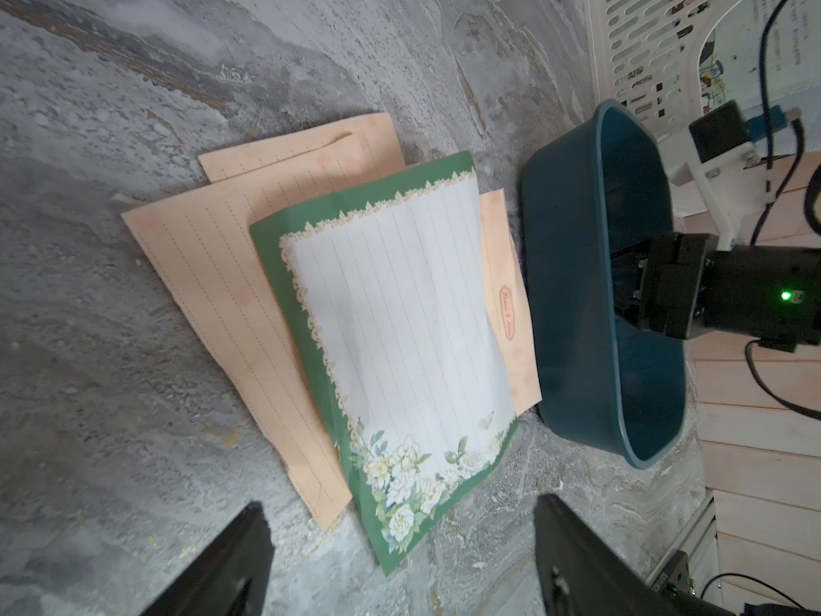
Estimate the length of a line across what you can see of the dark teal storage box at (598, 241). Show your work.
Physical span ≈ 20.1 cm
Endpoints: (588, 121), (616, 452)
Span in the image = sqrt((616 - 588)^2 + (452 - 121)^2) = 332 px
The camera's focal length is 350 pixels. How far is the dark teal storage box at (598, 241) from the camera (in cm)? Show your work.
Distance from the camera = focal length * physical span / span in the image = 350 * 20.1 / 332 = 21.2 cm
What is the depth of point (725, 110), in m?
0.219
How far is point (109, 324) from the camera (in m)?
0.116
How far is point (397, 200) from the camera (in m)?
0.156
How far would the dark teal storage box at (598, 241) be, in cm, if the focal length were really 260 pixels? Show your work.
Distance from the camera = focal length * physical span / span in the image = 260 * 20.1 / 332 = 15.7 cm
